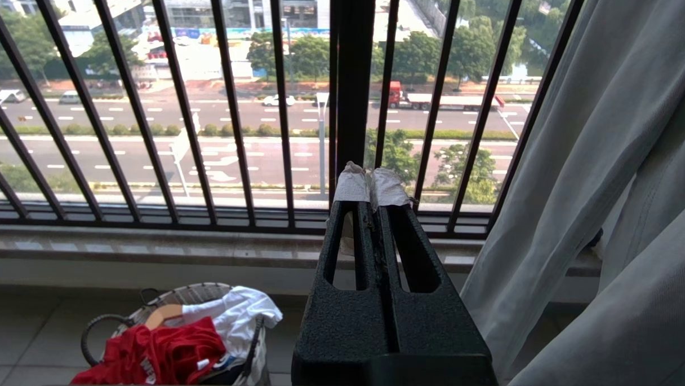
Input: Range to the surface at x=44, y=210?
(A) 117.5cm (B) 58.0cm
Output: A
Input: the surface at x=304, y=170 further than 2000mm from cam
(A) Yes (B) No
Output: B
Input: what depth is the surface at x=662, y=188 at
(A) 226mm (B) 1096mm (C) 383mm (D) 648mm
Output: C
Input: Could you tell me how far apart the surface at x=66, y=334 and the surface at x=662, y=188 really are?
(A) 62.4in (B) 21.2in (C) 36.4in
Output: A
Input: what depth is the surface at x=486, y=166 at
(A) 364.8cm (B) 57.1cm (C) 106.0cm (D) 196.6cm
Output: C
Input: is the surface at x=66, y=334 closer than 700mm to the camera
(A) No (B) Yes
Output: A
